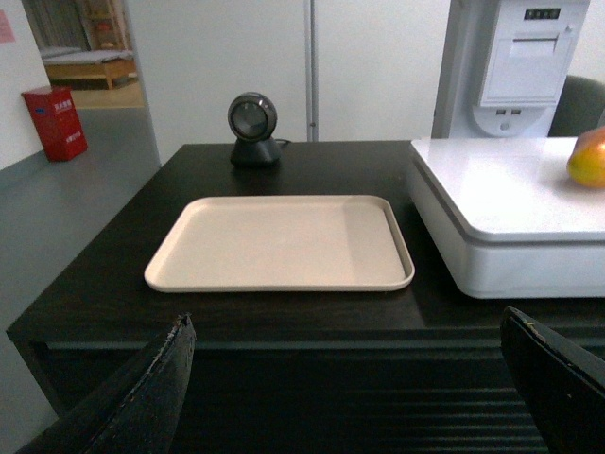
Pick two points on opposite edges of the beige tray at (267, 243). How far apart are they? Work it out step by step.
Actual size ≈ 30.3 cm
Edges: (161, 244), (403, 243)
Size in pixels = sqrt((403 - 161)^2 + (244 - 243)^2) = 242 px
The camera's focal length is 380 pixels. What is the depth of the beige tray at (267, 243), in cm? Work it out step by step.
Distance from the camera = focal length * actual size / size in pixels = 380 * 30.3 / 242 = 47.6 cm
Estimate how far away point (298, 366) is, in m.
0.37
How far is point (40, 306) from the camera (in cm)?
40.0
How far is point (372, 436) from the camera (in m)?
0.41
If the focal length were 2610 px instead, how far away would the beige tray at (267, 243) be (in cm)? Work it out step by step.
Distance from the camera = focal length * actual size / size in pixels = 2610 * 30.3 / 242 = 326.8 cm
